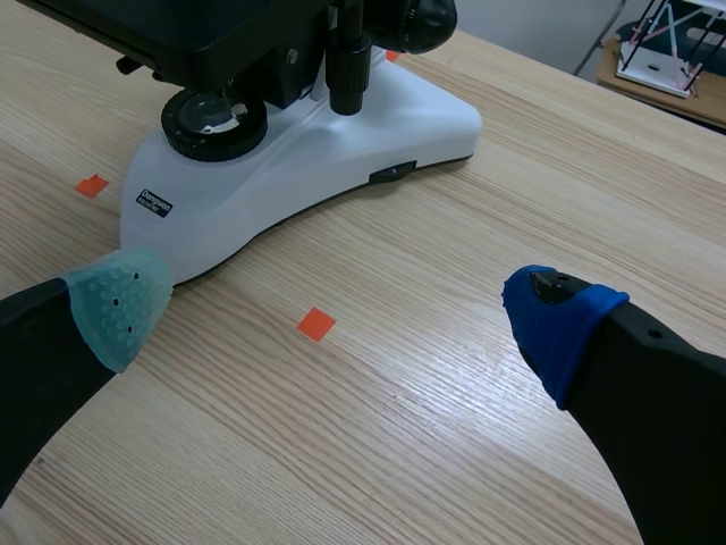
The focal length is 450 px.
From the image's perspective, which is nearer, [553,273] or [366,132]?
[553,273]

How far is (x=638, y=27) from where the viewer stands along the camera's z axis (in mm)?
1039

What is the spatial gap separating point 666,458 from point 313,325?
0.815ft

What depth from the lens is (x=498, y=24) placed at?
130.3 centimetres

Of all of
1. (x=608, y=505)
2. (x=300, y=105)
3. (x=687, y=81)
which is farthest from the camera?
(x=687, y=81)

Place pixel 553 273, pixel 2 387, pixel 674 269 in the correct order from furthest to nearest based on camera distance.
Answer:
pixel 674 269 → pixel 553 273 → pixel 2 387

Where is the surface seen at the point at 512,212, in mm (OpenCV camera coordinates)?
(118, -48, 369)

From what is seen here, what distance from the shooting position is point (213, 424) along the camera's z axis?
0.865 feet

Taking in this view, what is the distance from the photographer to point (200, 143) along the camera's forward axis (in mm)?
265

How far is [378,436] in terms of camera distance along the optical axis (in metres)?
0.268

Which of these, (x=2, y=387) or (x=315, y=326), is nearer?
(x=2, y=387)

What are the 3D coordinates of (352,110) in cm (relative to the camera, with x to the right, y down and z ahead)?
(-1.2, -10.9, 30.2)

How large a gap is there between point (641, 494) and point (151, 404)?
0.265 m

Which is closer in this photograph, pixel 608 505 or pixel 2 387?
pixel 2 387

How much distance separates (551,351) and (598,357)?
0.012 metres

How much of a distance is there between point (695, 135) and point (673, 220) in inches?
5.10

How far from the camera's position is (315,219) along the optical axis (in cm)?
34.7

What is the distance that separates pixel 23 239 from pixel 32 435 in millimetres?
306

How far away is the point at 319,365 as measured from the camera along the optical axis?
0.946 ft

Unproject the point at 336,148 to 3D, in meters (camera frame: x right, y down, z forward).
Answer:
(-0.024, -0.086, 0.312)

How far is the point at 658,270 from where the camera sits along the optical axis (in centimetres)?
35.1

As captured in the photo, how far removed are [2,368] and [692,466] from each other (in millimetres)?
110

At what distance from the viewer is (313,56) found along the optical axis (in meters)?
0.272
